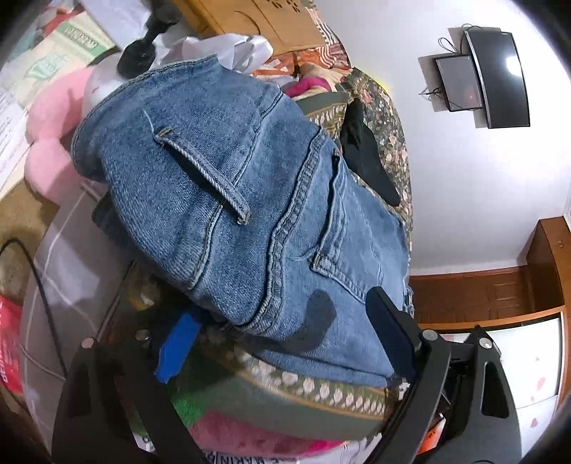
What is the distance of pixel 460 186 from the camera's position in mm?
1430

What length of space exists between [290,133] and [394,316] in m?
0.13

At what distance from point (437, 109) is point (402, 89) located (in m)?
0.30

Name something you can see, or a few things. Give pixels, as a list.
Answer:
- wall screen (500,77)

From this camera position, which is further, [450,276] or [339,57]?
[450,276]

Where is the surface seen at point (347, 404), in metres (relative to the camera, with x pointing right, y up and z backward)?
(0.051, -0.147, -0.135)

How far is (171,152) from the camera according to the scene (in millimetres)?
73

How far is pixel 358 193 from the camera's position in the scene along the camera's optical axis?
0.785ft

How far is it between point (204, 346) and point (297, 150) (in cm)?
13.0

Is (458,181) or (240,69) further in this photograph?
(458,181)

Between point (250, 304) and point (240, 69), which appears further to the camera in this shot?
point (240, 69)

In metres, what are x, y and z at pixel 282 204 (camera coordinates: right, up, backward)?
(-0.002, 0.013, -0.115)

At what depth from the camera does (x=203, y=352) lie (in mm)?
93

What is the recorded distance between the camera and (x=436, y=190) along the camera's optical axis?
5.189ft

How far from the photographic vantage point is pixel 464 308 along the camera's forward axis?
5.068 ft

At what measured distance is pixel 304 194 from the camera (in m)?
0.13

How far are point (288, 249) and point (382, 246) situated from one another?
19.3 centimetres

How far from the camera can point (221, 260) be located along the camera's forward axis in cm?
8.1
